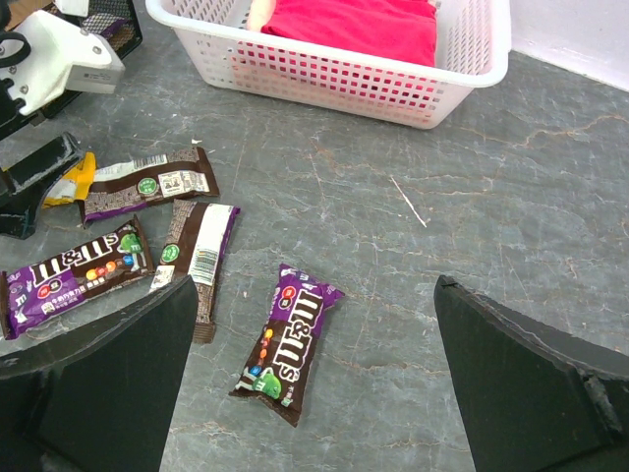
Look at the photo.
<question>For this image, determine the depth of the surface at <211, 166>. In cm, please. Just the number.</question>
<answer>43.6</answer>
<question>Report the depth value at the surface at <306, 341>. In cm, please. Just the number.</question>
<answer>32.5</answer>
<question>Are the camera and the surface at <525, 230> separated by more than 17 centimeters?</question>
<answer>Yep</answer>
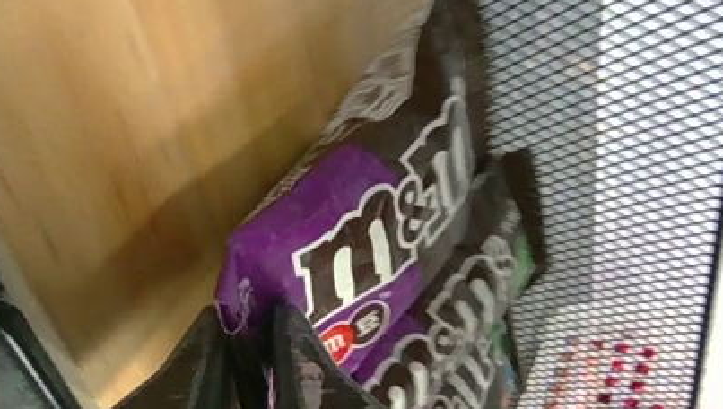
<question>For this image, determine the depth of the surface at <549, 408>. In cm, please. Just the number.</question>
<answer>43.9</answer>
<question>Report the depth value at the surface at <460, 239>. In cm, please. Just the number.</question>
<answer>19.9</answer>
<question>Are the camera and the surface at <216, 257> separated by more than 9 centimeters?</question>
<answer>Yep</answer>
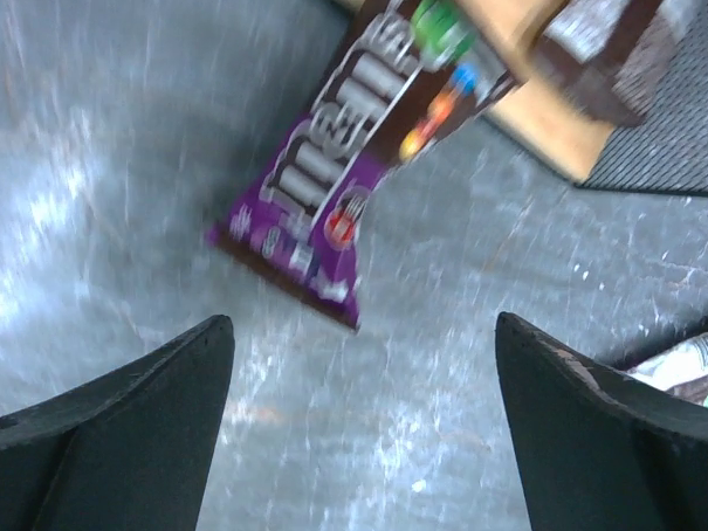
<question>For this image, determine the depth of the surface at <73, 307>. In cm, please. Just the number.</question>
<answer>17.3</answer>
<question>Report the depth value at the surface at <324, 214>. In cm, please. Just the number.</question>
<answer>16.8</answer>
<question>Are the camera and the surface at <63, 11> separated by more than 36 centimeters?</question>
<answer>Nope</answer>
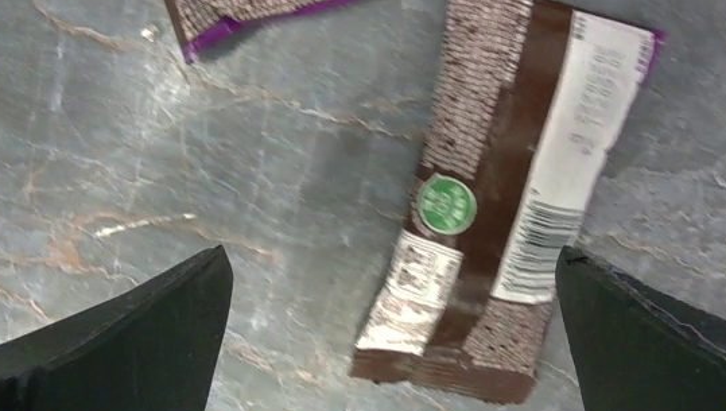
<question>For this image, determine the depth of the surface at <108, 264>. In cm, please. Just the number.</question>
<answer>19.3</answer>
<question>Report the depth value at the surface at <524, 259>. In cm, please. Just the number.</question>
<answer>16.4</answer>
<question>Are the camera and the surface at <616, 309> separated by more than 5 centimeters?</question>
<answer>Yep</answer>
